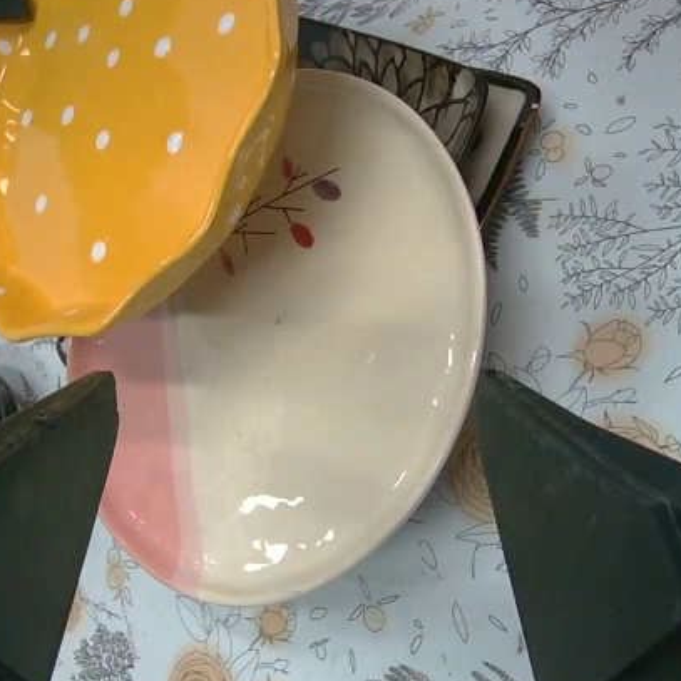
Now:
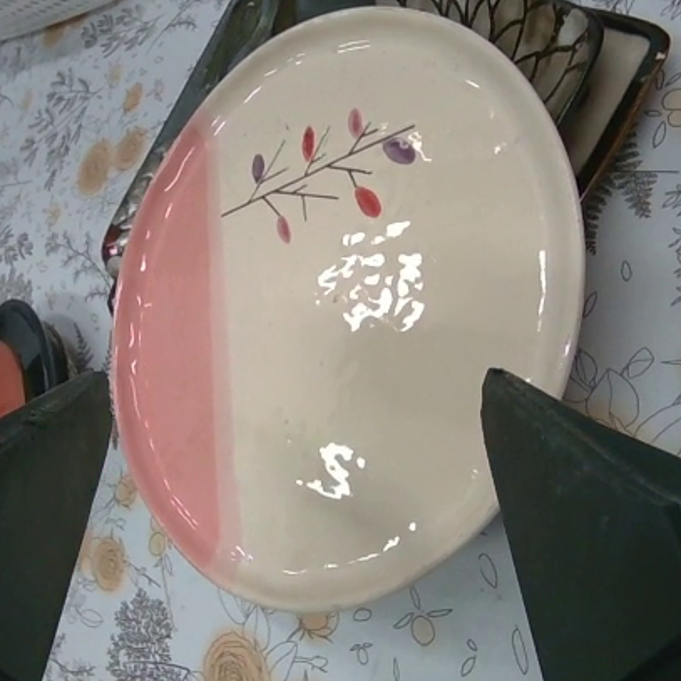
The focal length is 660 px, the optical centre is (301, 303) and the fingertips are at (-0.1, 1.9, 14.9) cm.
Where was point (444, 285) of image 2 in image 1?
[372, 303]
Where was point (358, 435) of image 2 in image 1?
[306, 440]
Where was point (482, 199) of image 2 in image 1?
[400, 228]
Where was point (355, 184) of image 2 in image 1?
[290, 221]
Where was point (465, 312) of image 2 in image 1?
[392, 326]
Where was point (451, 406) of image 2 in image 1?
[386, 407]
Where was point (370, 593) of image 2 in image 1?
[325, 576]
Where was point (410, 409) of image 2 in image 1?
[351, 412]
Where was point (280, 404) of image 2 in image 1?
[233, 420]
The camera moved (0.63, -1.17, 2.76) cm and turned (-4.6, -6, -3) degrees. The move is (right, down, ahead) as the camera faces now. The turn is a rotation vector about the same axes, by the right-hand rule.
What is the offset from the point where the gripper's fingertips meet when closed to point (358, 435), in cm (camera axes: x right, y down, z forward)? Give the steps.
In image 1: (306, 440)
Lens distortion: small
Corrected for the turn = (306, 440) rotated by (4.6, 6, 3) degrees = (369, 388)
Parallax in y = 388 - 435 = -47 px
Pixels from centre = 388 - 303 = 85 px
Depth = (focal length * move down - pixels from centre * move ahead) / parallax = (660 * (-1.17) - 85 * 2.76) / (-47) = (-772.2 - 234.6) / (-47) = -1006.8 / (-47) = 21.4 cm
Right of the camera = (x - centre x) * depth / focal length = (358 - 301) * 21.4 / 660 = 1.8 cm
Down from the camera = (y - centre y) * depth / focal length = (435 - 303) * 21.4 / 660 = 4.3 cm
Offset = (right, down, depth) - fingertips = (1.8, 4.3, 21.4) - (-0.1, 1.9, 14.9) = (1.9, 2.4, 6.5) cm
Is that point where the fingertips would close? no
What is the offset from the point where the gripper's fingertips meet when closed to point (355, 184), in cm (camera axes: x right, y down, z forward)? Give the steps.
In image 1: (290, 221)
Lens distortion: small
Corrected for the turn = (290, 221) rotated by (4.6, 6, 3) degrees = (365, 167)
Parallax in y = 167 - 184 = -17 px
Pixels from centre = 167 - 303 = -136 px
Depth = (focal length * move down - pixels from centre * move ahead) / parallax = (660 * (-1.17) - (-136) * 2.76) / (-17) = (-772.2 - (-375.36)) / (-17) = -396.84 / (-17) = 23.3 cm
Right of the camera = (x - centre x) * depth / focal length = (355 - 301) * 23.3 / 660 = 1.9 cm
Down from the camera = (y - centre y) * depth / focal length = (184 - 303) * 23.3 / 660 = -4.2 cm
Offset = (right, down, depth) - fingertips = (1.9, -4.2, 23.3) - (-0.1, 1.9, 14.9) = (2.0, -6.1, 8.4) cm
Is that point where the fingertips would close? no
